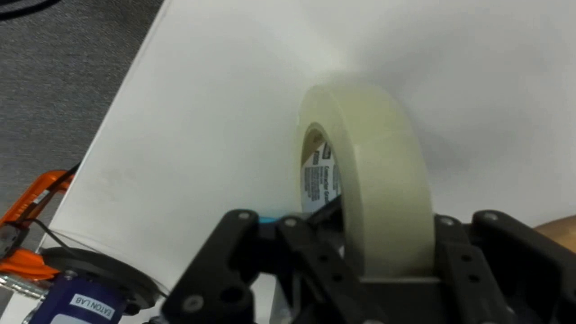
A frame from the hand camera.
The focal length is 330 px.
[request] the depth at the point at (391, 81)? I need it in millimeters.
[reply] I'd say 184 mm.
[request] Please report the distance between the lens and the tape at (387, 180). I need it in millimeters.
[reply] I'd estimate 115 mm.
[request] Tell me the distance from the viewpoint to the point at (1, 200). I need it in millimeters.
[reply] I'd say 1967 mm.
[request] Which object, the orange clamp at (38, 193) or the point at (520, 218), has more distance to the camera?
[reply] The orange clamp at (38, 193) is the farther one.
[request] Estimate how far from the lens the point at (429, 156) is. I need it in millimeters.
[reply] The camera is 220 mm from the point at (429, 156).
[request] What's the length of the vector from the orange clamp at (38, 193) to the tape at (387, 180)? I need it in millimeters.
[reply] Just about 474 mm.
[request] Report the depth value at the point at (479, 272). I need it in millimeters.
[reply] About 90 mm.
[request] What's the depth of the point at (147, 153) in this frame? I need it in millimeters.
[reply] About 250 mm.
